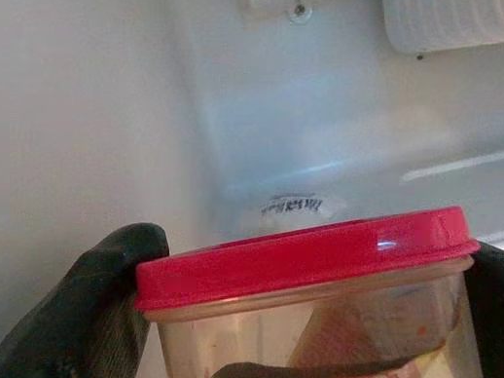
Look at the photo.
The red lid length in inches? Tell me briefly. The longest side of the red lid is approximately 2.3 inches.
